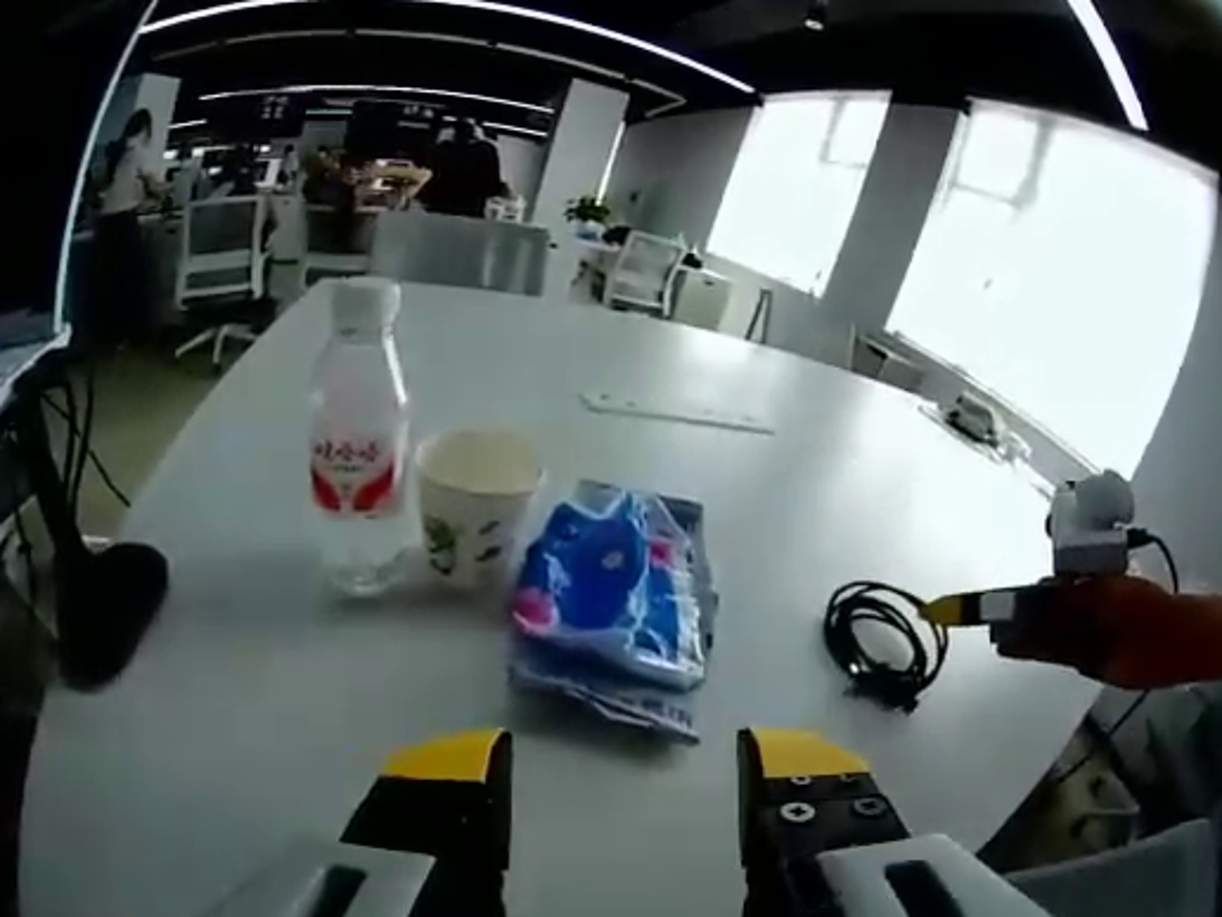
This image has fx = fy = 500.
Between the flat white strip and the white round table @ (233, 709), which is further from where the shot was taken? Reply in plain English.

My answer is the flat white strip.

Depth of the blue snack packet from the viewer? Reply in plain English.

About 30.3 cm.

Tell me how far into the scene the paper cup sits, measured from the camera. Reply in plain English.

The camera is 24.7 cm from the paper cup.

